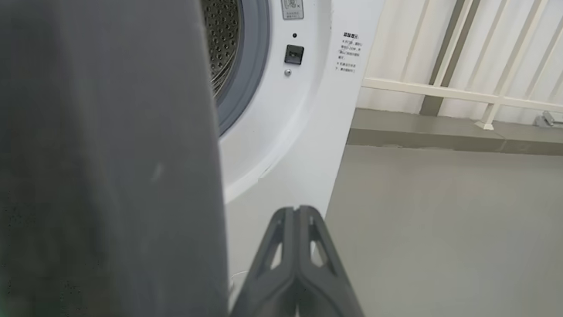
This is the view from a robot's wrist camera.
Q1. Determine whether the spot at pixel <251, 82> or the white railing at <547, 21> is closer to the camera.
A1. Out of the spot at pixel <251, 82> and the white railing at <547, 21>, closest to the camera is the spot at pixel <251, 82>.

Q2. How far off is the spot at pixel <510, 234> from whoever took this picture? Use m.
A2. Relative to the camera, the spot at pixel <510, 234> sits at a depth of 1.05 meters.

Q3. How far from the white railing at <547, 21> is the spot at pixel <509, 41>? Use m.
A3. Measured in 3D, the distance from the spot at pixel <509, 41> to the white railing at <547, 21> is 0.19 meters.

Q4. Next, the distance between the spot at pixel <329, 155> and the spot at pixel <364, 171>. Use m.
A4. The direct distance between the spot at pixel <329, 155> and the spot at pixel <364, 171> works out to 0.79 meters.

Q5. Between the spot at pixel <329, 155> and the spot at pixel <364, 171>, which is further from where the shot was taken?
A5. Of the spot at pixel <364, 171> and the spot at pixel <329, 155>, the one sitting further away is the spot at pixel <364, 171>.

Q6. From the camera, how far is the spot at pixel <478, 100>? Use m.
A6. The distance from the camera to the spot at pixel <478, 100> is 1.59 meters.

